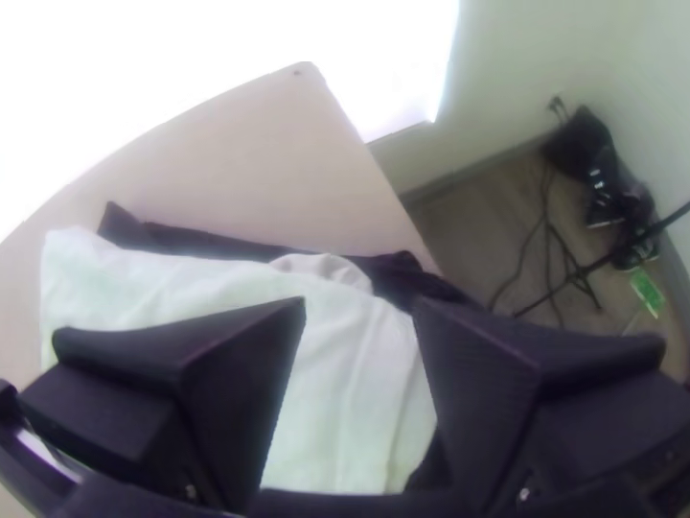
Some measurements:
the point at 376,101 depth	24.1 inches
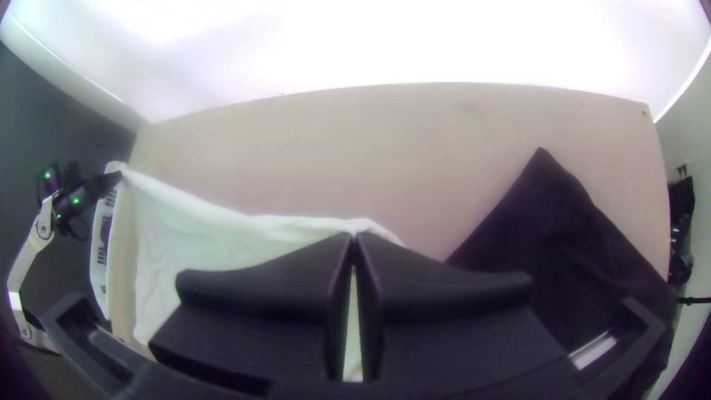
the point at 347,121 depth	12.5 inches
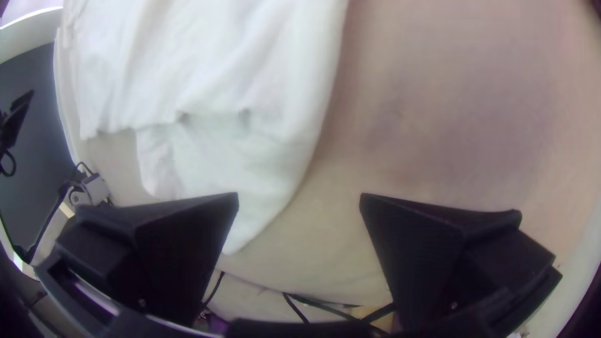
the point at 263,181 depth	6.1 inches
